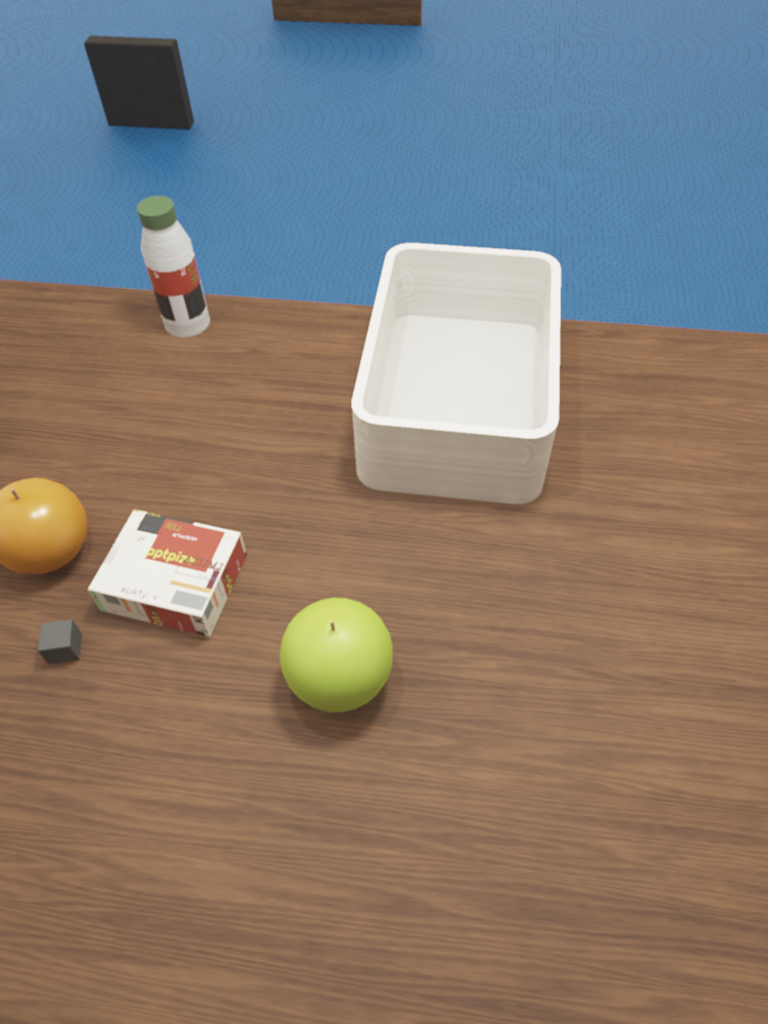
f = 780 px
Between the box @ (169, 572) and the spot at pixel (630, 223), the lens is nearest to the box @ (169, 572).
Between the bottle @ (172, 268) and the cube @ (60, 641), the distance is thirty-three centimetres.
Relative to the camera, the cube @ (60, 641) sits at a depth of fifty-two centimetres.
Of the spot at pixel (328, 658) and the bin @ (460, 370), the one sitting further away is the bin @ (460, 370).
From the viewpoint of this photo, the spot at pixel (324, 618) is forty-seven centimetres away.
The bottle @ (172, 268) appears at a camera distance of sixty-seven centimetres.
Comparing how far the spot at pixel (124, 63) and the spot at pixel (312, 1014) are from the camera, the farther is the spot at pixel (124, 63).
